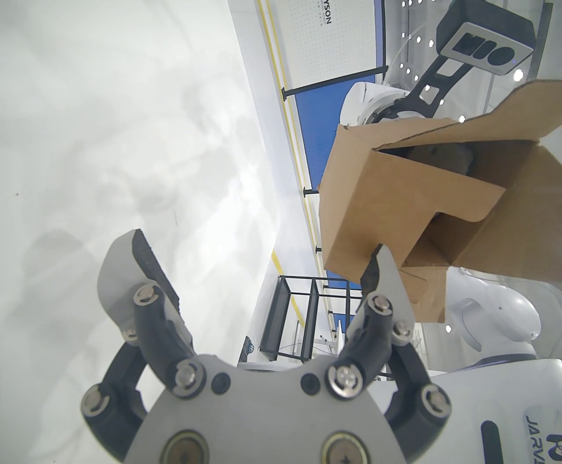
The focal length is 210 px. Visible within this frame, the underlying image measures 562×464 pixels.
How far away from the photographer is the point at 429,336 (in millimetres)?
4067

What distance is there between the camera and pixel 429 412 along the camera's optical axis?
0.057m

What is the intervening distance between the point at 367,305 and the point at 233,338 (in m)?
0.356

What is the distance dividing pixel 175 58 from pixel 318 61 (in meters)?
2.759

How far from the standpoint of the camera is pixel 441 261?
5.12 inches

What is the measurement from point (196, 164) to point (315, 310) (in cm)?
213.4

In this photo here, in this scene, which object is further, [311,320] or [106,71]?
[311,320]

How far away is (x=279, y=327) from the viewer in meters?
2.168

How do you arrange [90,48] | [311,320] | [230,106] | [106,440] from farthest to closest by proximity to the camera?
[311,320], [230,106], [90,48], [106,440]

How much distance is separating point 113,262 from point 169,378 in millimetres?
50

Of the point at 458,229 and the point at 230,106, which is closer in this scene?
the point at 458,229

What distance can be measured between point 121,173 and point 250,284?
32.5cm

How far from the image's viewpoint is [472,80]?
12.603 ft

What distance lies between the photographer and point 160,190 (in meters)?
0.230

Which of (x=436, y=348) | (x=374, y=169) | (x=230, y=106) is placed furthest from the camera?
(x=436, y=348)

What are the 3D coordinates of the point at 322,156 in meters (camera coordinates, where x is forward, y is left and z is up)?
(3.075, -0.787, 1.165)

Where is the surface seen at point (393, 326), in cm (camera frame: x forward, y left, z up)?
(7.9, -4.8, -3.5)

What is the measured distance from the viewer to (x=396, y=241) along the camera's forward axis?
0.116m

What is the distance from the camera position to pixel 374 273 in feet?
0.342

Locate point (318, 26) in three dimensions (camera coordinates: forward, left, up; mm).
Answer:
(2053, -525, 2180)

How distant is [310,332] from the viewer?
1984mm

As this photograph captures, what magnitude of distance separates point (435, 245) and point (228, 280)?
0.303 m

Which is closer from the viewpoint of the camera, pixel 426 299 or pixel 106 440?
pixel 106 440
